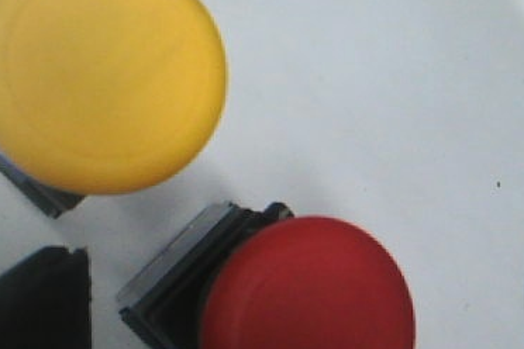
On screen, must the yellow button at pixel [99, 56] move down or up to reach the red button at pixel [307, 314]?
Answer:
down
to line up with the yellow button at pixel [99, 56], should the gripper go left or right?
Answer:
left
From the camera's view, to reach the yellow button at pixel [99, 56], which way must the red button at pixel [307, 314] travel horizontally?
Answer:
left
